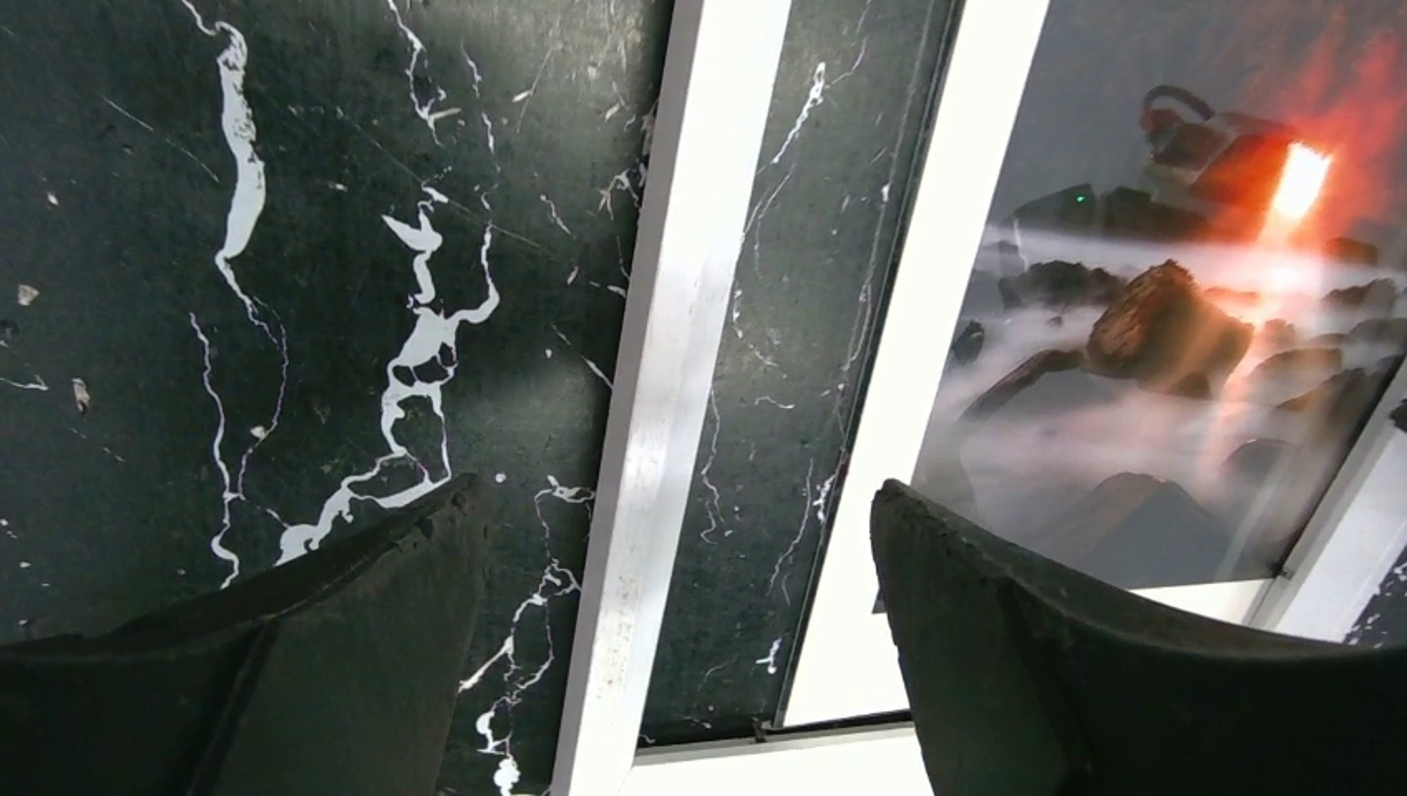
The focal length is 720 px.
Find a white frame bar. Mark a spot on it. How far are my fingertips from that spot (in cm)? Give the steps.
Where the fingertips would meet: at (679, 490), depth ≈ 14.9 cm
White frame bar: at (725, 42), depth ≈ 15.4 cm
Forward = object depth − fingertip depth = 15.4 − 14.9 = 0.5 cm
Right of the fingertips ≈ 1.0 cm
Down from the fingertips ≈ -9.6 cm
Straight-line distance = √(forward² + right² + down²) = √(0.5² + 1.0² + (-9.6)²) = 9.7 cm
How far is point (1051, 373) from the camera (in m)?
0.24
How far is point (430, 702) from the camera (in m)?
0.11
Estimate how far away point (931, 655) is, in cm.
11.2
